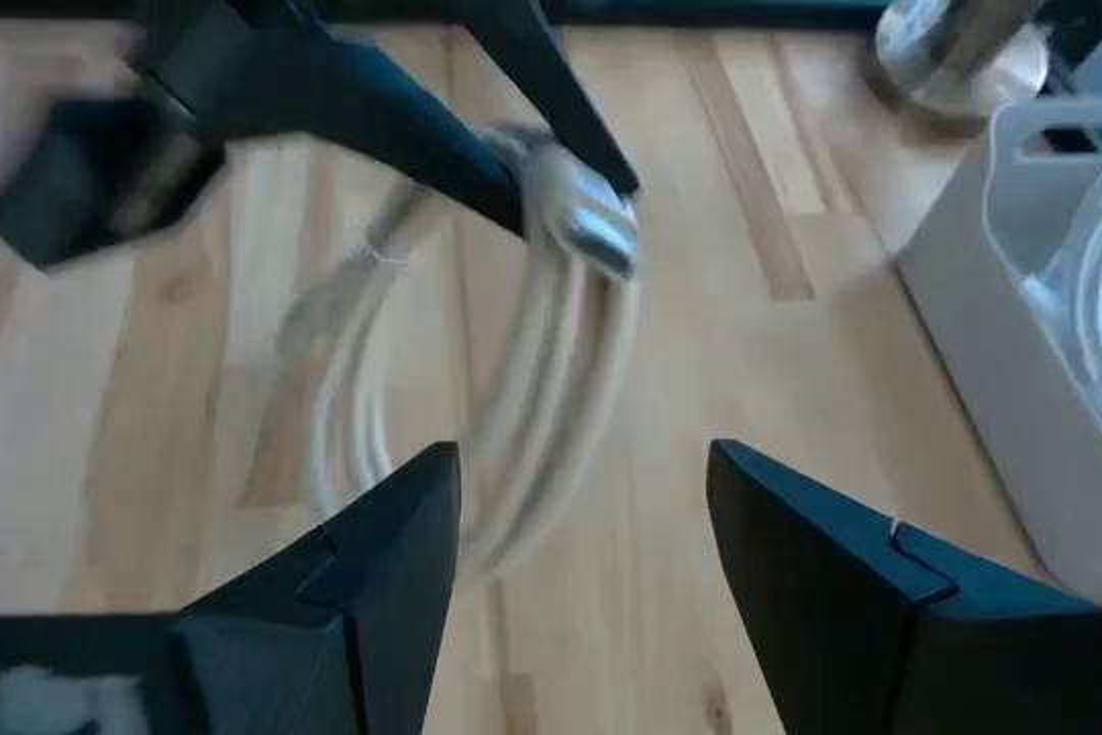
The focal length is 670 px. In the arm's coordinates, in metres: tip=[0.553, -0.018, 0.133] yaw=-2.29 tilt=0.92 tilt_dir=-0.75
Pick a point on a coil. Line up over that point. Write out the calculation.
Coil: pixel (539, 409)
Going straight down, the gripper lands at: (546, 635)
Offset right in the image ≈ -0.009 m
Offset up in the image ≈ 0.018 m
Image right, in the arm's axes = (cos(yaw), sin(yaw)) = (cos(-2.29), sin(-2.29)) = (-0.659, -0.752)
Image up, in the arm's axes = (-sin(yaw), cos(yaw)) = (0.752, -0.659)
Move = offset right × image right + offset up × image up = -0.009 × (-0.659, -0.752) + 0.018 × (0.752, -0.659) = (0.019, -0.005) m
Target = tip + move = (0.553, -0.018) + (0.019, -0.005) = (0.572, -0.023) m
Distance to move = √(0.019² + (-0.005)²) = 0.01965 m
Lined up to begin with (within 0.02 m)? 0.01965 < 0.02, so yes
